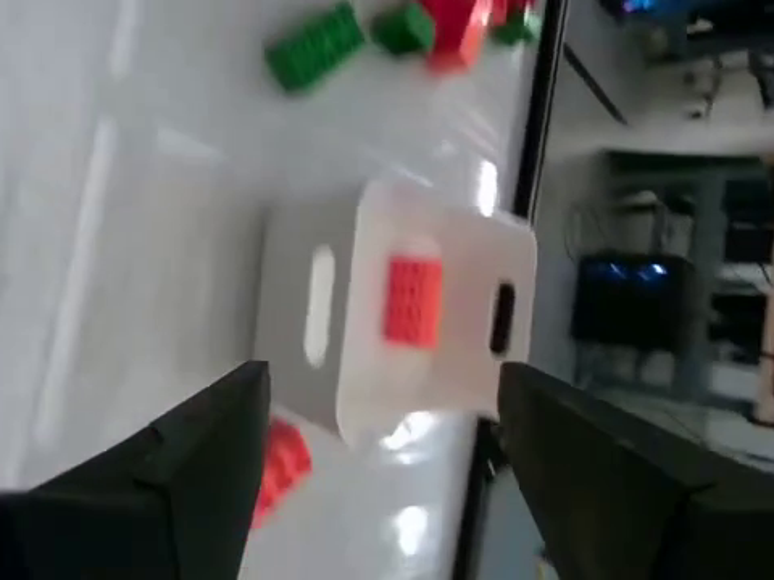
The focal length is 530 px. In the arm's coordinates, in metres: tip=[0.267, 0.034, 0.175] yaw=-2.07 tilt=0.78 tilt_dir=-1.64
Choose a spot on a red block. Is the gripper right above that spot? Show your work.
Red block: at (415, 274)
Spot straight below the gripper: (96, 310)
Error right in the picture ≈ 0.214 m
Error up in the picture ≈ 0.014 m
Picture right, in the arm's axes = (cos(yaw), sin(yaw)) = (cos(-2.07), sin(-2.07)) = (-0.479, -0.878)
Picture up, in the arm's axes = (-sin(yaw), cos(yaw)) = (0.878, -0.479)
Move = error right × picture right + error up × picture up = 0.214 × (-0.479, -0.878) + 0.014 × (0.878, -0.479) = (-0.090, -0.195) m
Goal = tip + move = (0.267, 0.034) + (-0.090, -0.195) = (0.177, -0.161) m
Length of the move = √((-0.090)² + (-0.195)²) = 0.215 m
Lined up (within 0.02 m)? 0.215 ≥ 0.02, so no
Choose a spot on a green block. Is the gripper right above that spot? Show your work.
Green block: at (315, 47)
Spot straight below the gripper: (96, 310)
Error right in the picture ≈ 0.120 m
Error up in the picture ≈ 0.150 m
Picture right, in the arm's axes = (cos(yaw), sin(yaw)) = (cos(-2.07), sin(-2.07)) = (-0.479, -0.878)
Picture up, in the arm's axes = (-sin(yaw), cos(yaw)) = (0.878, -0.479)
Move = error right × picture right + error up × picture up = 0.120 × (-0.479, -0.878) + 0.150 × (0.878, -0.479) = (0.074, -0.177) m
Goal = tip + move = (0.267, 0.034) + (0.074, -0.177) = (0.341, -0.143) m
Length of the move = √(0.074² + (-0.177)²) = 0.192 m
Lined up (within 0.02 m)? 0.192 ≥ 0.02, so no
